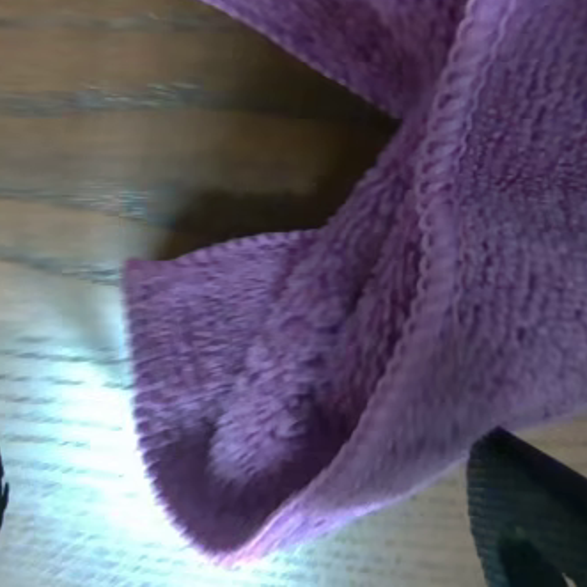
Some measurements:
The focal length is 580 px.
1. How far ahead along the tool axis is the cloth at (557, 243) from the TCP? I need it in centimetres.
about 2.0 cm
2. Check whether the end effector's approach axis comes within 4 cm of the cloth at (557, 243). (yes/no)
no
